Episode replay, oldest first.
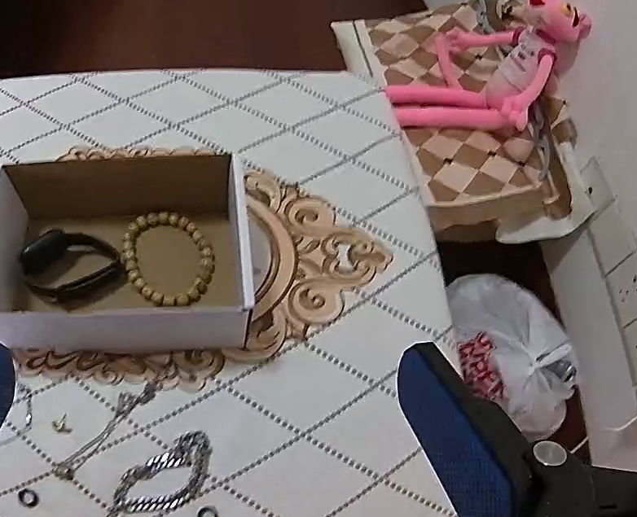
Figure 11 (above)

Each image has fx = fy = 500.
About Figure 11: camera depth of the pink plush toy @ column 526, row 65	74.5 cm.
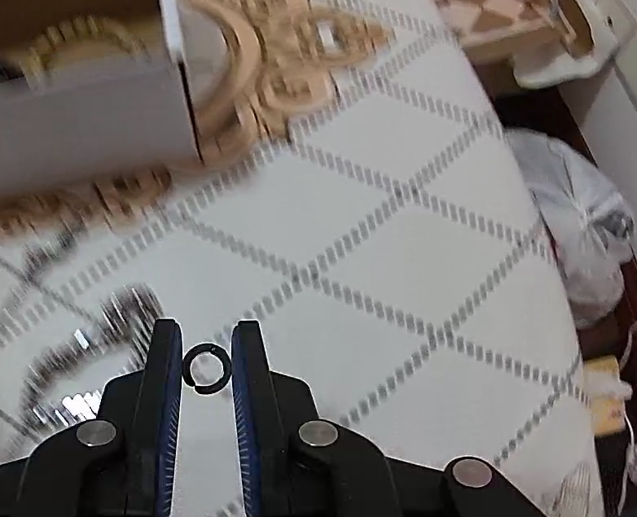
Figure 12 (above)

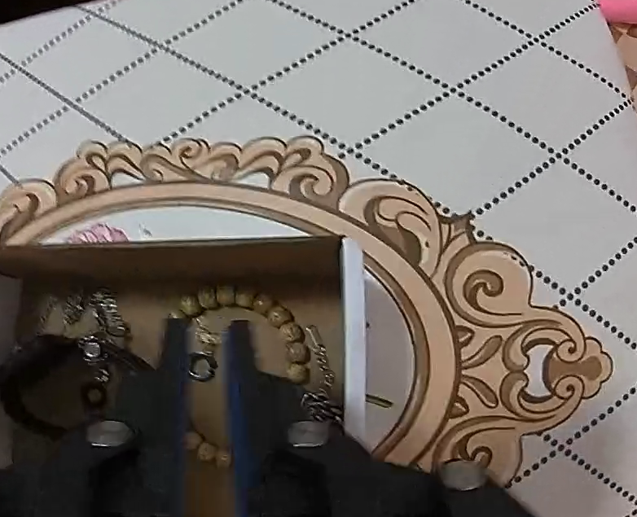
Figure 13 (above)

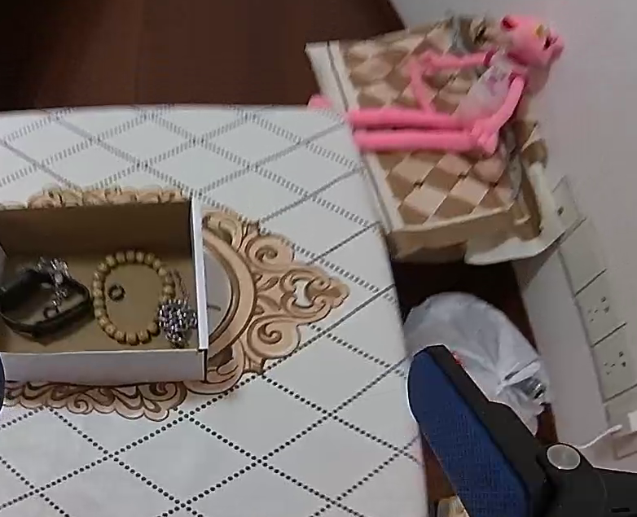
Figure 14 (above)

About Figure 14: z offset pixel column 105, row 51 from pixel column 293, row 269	75.8 cm.
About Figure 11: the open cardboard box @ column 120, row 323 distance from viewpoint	28.5 cm.
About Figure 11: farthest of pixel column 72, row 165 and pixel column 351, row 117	Pixel column 351, row 117.
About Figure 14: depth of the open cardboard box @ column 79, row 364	30.4 cm.
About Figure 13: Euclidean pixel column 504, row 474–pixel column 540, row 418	2.9 cm.
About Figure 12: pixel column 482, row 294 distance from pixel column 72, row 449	18.6 cm.
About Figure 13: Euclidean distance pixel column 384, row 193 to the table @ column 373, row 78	6.3 cm.
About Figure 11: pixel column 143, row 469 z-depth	29.4 cm.
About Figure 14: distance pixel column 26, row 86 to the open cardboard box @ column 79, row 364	109.6 cm.
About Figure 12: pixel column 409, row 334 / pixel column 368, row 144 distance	9.5 cm.
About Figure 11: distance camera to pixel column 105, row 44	113.4 cm.
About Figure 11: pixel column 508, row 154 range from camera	81.5 cm.
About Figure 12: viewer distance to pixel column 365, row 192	23.1 cm.
